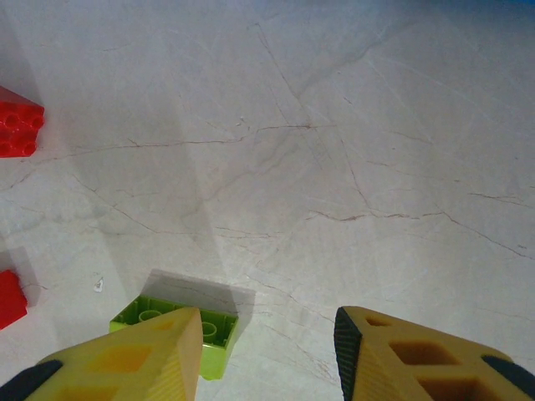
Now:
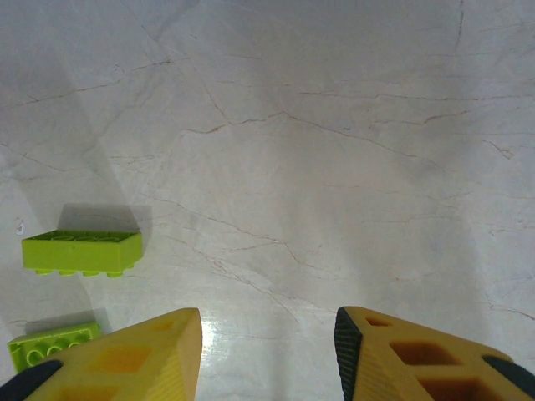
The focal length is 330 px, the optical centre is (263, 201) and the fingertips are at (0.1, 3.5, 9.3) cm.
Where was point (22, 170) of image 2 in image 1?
[109, 222]
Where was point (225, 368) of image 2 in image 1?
out of view
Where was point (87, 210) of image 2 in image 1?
[178, 280]
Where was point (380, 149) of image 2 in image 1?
out of view
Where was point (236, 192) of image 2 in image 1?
[364, 294]
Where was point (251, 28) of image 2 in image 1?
[425, 102]
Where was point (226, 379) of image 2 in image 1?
out of view
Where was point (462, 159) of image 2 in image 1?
out of view
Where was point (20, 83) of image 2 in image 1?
[120, 123]
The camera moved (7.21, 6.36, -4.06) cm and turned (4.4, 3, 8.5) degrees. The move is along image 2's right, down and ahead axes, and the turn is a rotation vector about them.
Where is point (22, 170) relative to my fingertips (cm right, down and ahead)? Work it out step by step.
Match in image 1: (109, 222)
Lens distortion: small
With the camera's turn undone = (109, 222) rotated by (-4.4, -3, -8.5) degrees = (93, 273)
Disparity in y = 273 - 170 = 103 px
Pixels from centre = 273 - 201 = 72 px
Depth = (focal length * move down - pixels from centre * move ahead) / disparity = (330 * 6.36 - 72 * (-4.06)) / 103 = (2098.8 - (-292.32)) / 103 = 2391.12 / 103 = 23.2 cm
Right of the camera ≈ -17.2 cm
Down from the camera ≈ -2.3 cm
Offset = (right, down, depth) - fingertips = (-17.2, -2.3, 23.2) - (0.1, 3.5, 9.3) = (-17.3, -5.8, 13.9) cm
Would closing now pinch that exact spot? no
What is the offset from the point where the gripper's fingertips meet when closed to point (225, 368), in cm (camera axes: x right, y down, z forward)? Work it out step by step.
Match in image 1: out of view, so can't triangulate
Estimated depth ≈ 23.4 cm
Right of the camera = (x - centre x) * depth / focal length = (225 - 263) * 23.4 / 330 = -2.7 cm
Down from the camera = (y - centre y) * depth / focal length = (368 - 201) * 23.4 / 330 = 11.8 cm
Offset = (right, down, depth) - fingertips = (-2.7, 11.8, 23.4) - (0.1, 3.5, 9.3) = (-2.8, 8.3, 14.1) cm
Would closing now pinch that exact spot? no
